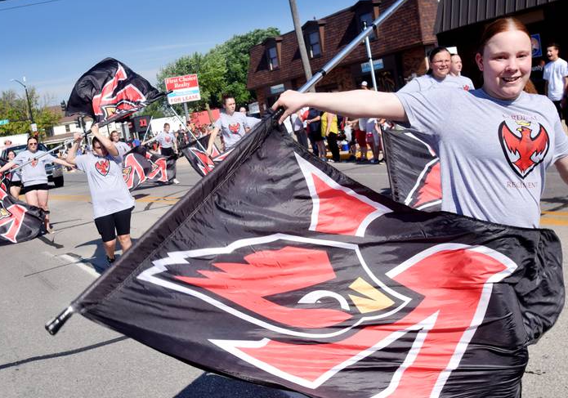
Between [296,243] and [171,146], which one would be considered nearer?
[296,243]

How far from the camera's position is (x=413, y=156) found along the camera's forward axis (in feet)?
20.3

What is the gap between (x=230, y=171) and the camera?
2767 millimetres

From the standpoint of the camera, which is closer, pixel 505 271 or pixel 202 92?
pixel 505 271

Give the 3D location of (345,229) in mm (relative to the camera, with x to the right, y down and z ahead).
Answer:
(279, 138, 2826)

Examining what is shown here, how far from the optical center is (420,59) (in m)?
30.3

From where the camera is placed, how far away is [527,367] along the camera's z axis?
3.97 metres

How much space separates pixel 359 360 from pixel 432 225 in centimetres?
68

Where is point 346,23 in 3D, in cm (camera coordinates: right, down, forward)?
(344, -959, 3411)

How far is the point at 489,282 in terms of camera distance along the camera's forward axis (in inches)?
103

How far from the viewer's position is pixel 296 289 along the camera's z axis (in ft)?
9.18

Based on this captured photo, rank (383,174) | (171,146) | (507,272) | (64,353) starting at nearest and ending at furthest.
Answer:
1. (507,272)
2. (64,353)
3. (383,174)
4. (171,146)

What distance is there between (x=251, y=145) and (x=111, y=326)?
3.22 feet

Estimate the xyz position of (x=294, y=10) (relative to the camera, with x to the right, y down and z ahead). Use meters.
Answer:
(0.31, -5.47, 18.11)

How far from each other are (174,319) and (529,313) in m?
1.54

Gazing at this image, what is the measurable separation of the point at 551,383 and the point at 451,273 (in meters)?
1.49

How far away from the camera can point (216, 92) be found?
78673 millimetres

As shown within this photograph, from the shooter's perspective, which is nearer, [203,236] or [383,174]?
[203,236]

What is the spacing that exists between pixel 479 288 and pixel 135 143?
2664 cm

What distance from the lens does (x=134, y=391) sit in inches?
177

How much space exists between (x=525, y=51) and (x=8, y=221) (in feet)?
39.2

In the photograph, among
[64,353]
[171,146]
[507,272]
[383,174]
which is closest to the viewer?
[507,272]

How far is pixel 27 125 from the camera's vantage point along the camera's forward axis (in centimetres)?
6997
